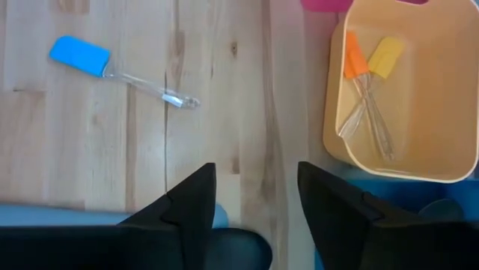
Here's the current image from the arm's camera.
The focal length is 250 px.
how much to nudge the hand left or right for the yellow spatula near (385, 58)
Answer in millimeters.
184 to the right

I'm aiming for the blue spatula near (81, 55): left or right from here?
left

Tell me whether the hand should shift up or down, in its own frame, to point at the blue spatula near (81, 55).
up

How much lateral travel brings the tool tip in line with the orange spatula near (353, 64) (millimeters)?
138 to the right

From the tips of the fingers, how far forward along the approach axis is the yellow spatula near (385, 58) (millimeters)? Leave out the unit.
239

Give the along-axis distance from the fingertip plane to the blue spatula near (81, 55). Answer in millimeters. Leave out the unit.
192

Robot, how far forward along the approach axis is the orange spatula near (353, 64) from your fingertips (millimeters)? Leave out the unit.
229

